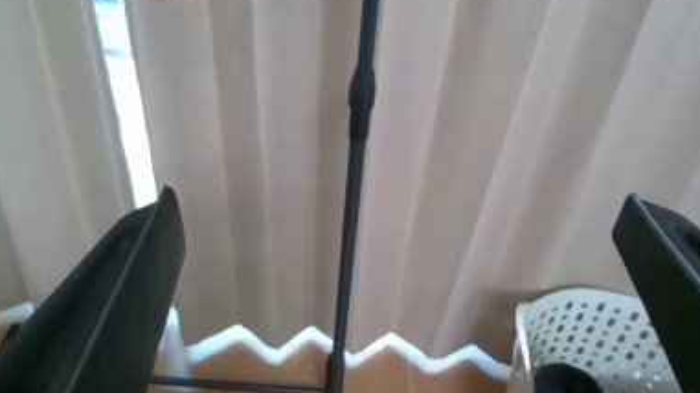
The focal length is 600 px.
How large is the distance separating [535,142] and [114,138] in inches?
29.11

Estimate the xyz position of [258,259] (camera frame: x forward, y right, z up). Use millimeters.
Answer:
(1228, -190, -133)

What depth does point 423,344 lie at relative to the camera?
138.6cm

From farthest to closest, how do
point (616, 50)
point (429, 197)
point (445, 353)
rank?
point (445, 353) → point (429, 197) → point (616, 50)

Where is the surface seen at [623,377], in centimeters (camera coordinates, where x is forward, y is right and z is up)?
(129.2, 61.4, -40.6)

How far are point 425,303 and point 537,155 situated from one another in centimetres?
43.4

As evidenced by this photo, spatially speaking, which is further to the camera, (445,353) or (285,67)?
(445,353)

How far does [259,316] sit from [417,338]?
0.376m

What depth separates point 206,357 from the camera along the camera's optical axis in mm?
1390

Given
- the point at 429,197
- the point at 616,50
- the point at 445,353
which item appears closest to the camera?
the point at 616,50

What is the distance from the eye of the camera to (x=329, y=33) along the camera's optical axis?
963 millimetres

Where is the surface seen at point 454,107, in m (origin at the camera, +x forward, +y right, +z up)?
(1.041, 0.181, 0.152)

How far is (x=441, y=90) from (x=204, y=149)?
43.6 cm

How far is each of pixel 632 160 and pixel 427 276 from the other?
0.465 metres

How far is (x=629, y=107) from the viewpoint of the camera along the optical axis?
0.974m

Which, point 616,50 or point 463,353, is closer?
point 616,50

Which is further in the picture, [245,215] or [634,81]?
[245,215]

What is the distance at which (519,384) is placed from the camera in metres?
1.061

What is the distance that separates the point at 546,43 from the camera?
91.3 cm

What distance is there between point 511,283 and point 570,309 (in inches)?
5.24

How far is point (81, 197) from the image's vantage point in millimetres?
1183

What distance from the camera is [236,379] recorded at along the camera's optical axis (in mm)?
1350

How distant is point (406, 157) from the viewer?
110.0 cm
